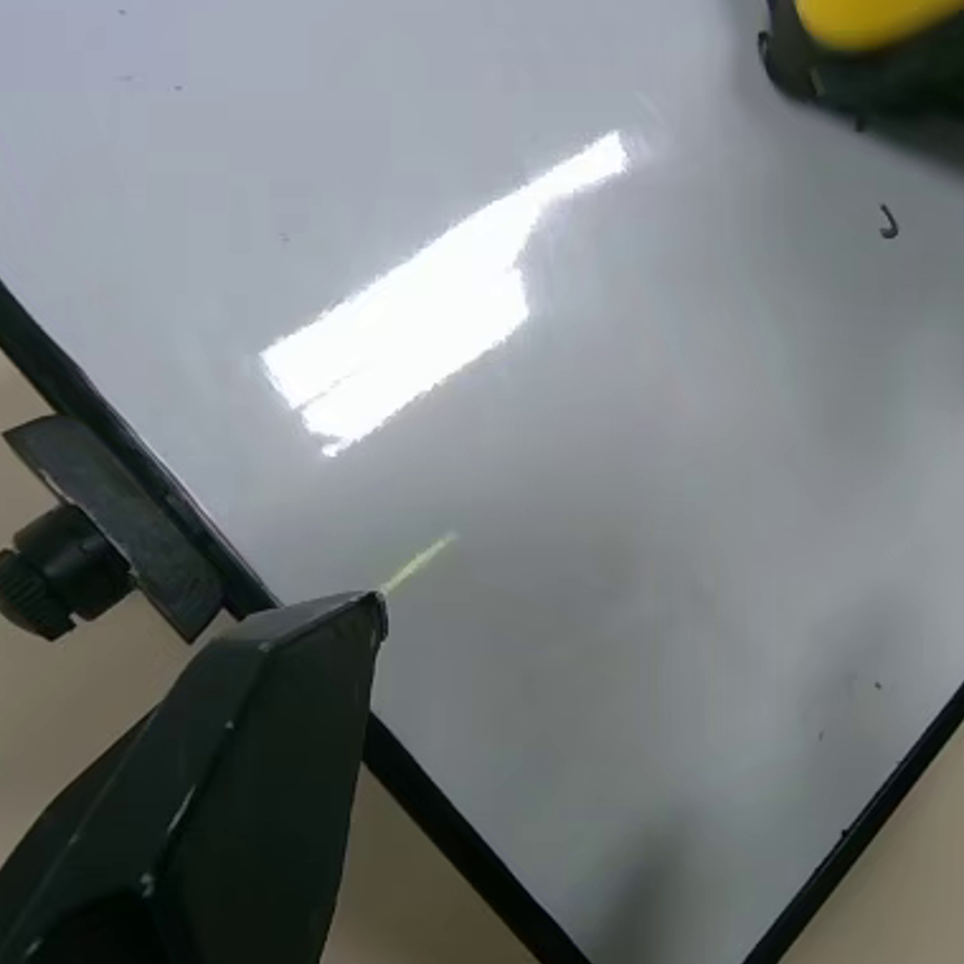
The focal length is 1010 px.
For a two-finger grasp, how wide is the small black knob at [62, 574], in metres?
0.011m
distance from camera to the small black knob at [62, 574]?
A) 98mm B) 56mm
A) 98mm
